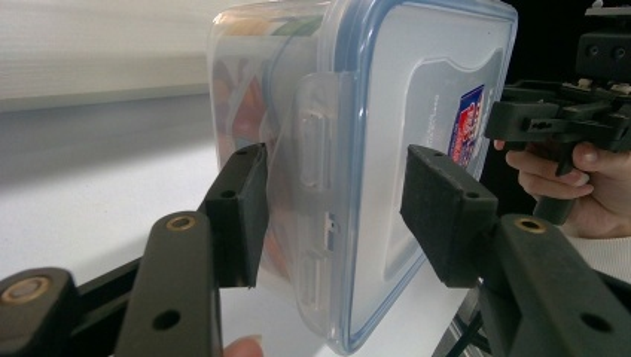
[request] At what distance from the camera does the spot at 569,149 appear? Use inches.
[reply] 8.4 inches
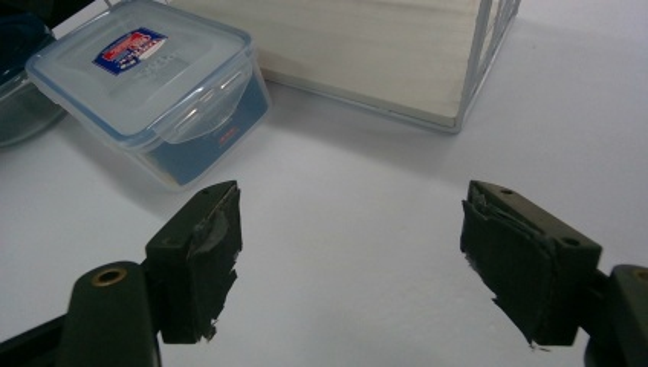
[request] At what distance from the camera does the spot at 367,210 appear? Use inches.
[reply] 8.9 inches
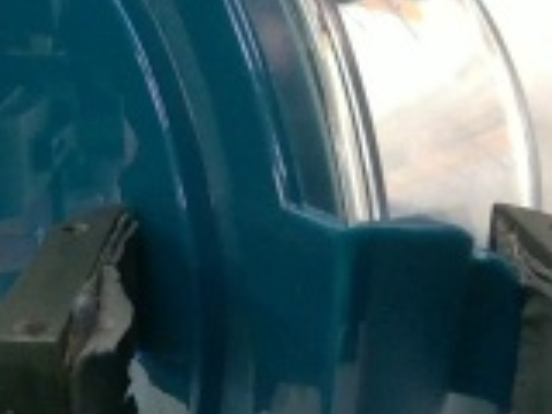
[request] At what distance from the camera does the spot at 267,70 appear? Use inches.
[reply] 3.0 inches
